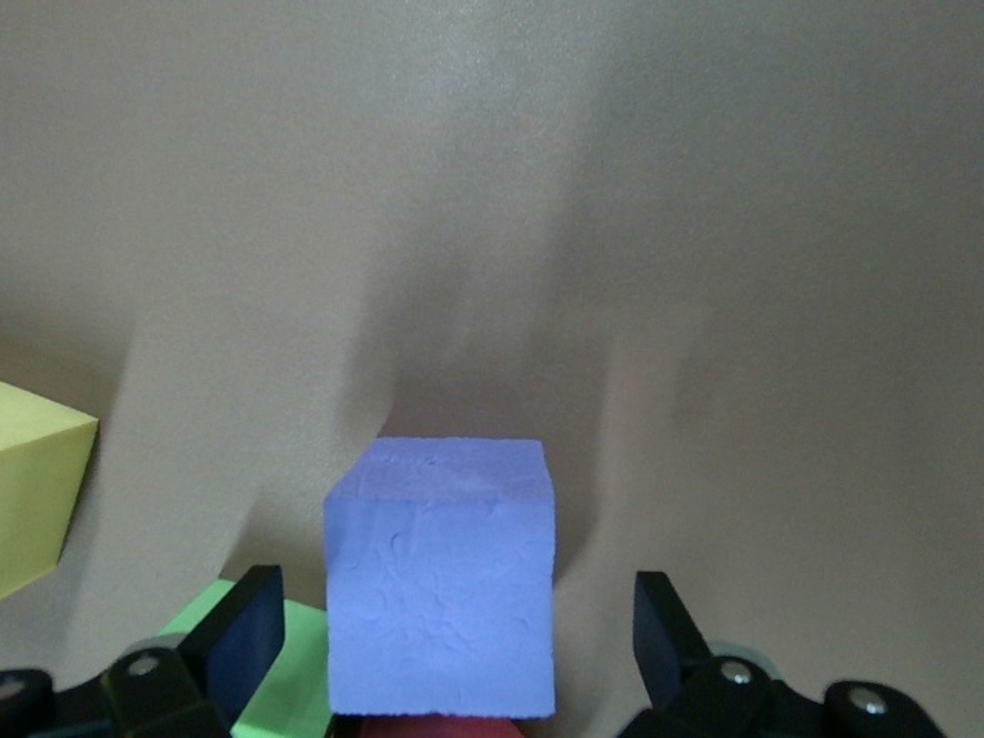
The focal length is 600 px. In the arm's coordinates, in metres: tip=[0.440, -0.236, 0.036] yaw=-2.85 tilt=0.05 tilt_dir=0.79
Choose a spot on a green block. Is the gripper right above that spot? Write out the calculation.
Green block: pixel (288, 706)
Going straight down, the gripper lands at: (459, 600)
Offset right in the image ≈ -0.049 m
Offset up in the image ≈ -0.031 m
Image right, in the arm's axes = (cos(yaw), sin(yaw)) = (cos(-2.85), sin(-2.85)) = (-0.958, -0.287)
Image up, in the arm's axes = (-sin(yaw), cos(yaw)) = (0.287, -0.958)
Move = offset right × image right + offset up × image up = -0.049 × (-0.958, -0.287) + (-0.031) × (0.287, -0.958) = (0.038, 0.044) m
Target = tip + move = (0.440, -0.236) + (0.038, 0.044) = (0.478, -0.192) m
Length of the move = √(0.038² + 0.044²) = 0.058 m
Lined up (within 0.02 m)? 0.058 ≥ 0.02, so no
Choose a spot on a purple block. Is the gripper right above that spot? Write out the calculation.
Purple block: pixel (438, 523)
Going straight down, the gripper lands at: (459, 600)
Offset right in the image ≈ -0.002 m
Offset up in the image ≈ 0.027 m
Image right, in the arm's axes = (cos(yaw), sin(yaw)) = (cos(-2.85), sin(-2.85)) = (-0.958, -0.287)
Image up, in the arm's axes = (-sin(yaw), cos(yaw)) = (0.287, -0.958)
Move = offset right × image right + offset up × image up = -0.002 × (-0.958, -0.287) + 0.027 × (0.287, -0.958) = (0.010, -0.025) m
Target = tip + move = (0.440, -0.236) + (0.010, -0.025) = (0.450, -0.261) m
Length of the move = √(0.010² + (-0.025)²) = 0.027 m
Lined up (within 0.02 m)? 0.027 ≥ 0.02, so no
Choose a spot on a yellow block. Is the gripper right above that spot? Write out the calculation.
Yellow block: pixel (46, 437)
Going straight down, the gripper lands at: (459, 600)
Offset right in the image ≈ -0.130 m
Offset up in the image ≈ 0.042 m
Image right, in the arm's axes = (cos(yaw), sin(yaw)) = (cos(-2.85), sin(-2.85)) = (-0.958, -0.287)
Image up, in the arm's axes = (-sin(yaw), cos(yaw)) = (0.287, -0.958)
Move = offset right × image right + offset up × image up = -0.130 × (-0.958, -0.287) + 0.042 × (0.287, -0.958) = (0.137, -0.003) m
Target = tip + move = (0.440, -0.236) + (0.137, -0.003) = (0.577, -0.239) m
Length of the move = √(0.137² + (-0.003)²) = 0.137 m
Lined up (within 0.02 m)? 0.137 ≥ 0.02, so no
